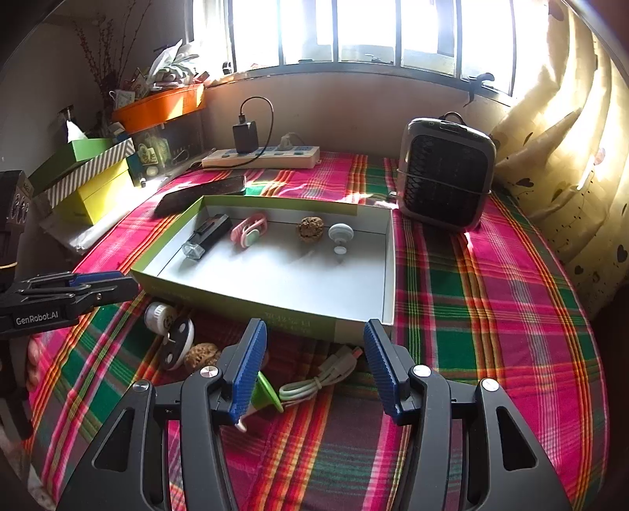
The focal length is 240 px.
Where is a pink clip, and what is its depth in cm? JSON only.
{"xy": [250, 229], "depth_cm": 25.7}
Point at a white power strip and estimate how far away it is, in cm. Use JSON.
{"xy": [302, 157], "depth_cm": 41.9}
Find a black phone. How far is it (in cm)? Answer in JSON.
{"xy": [177, 201], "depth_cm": 34.3}
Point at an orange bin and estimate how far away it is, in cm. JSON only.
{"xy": [149, 112], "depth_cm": 38.7}
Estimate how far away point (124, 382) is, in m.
0.141
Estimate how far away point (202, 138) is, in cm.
58.8
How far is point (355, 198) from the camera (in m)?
0.333
